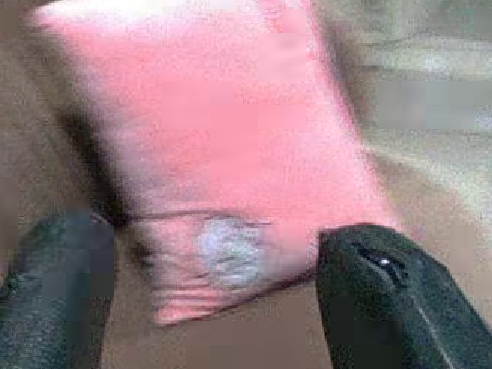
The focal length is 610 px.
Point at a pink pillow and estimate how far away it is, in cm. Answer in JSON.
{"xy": [222, 113], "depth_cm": 59.5}
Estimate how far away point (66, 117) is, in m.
0.800
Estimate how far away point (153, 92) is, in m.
0.600
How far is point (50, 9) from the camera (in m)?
0.645
